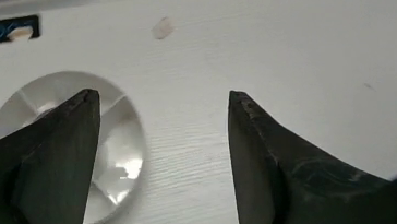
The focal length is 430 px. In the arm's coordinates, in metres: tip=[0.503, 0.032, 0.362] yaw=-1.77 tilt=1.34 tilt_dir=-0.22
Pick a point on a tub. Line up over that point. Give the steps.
Tub: at (22, 97)
Going straight down, the gripper lands at: (157, 208)
Offset right in the image ≈ -0.134 m
Offset up in the image ≈ 0.090 m
Image right, in the arm's axes = (cos(yaw), sin(yaw)) = (cos(-1.77), sin(-1.77)) = (-0.198, -0.980)
Image up, in the arm's axes = (-sin(yaw), cos(yaw)) = (0.980, -0.198)
Move = offset right * image right + offset up * image up = -0.134 * (-0.198, -0.980) + 0.090 * (0.980, -0.198) = (0.115, 0.113) m
New position = tip + move = (0.503, 0.032) + (0.115, 0.113) = (0.618, 0.145) m
Length of the move = sqrt(0.115^2 + 0.113^2) = 0.161 m
Lined up to begin with (within 0.02 m)? 0.161 >= 0.02, so no
